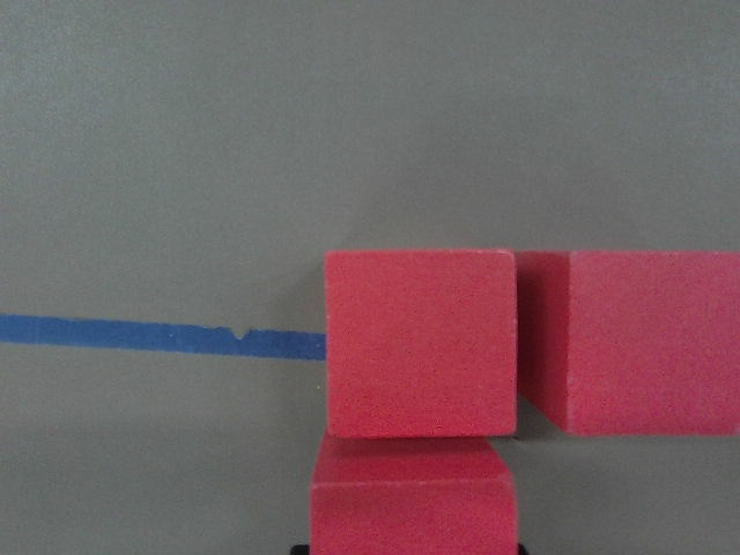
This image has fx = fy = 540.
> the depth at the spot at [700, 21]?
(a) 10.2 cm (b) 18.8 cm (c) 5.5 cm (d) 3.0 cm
b
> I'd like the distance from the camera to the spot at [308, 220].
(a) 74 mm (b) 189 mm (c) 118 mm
b
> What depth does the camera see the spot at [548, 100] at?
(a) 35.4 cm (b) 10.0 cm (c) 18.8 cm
c
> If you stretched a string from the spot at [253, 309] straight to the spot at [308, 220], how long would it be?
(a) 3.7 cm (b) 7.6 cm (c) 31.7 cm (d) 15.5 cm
a
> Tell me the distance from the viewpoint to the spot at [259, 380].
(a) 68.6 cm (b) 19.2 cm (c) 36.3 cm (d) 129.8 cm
b
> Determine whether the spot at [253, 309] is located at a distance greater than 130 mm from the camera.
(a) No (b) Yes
b
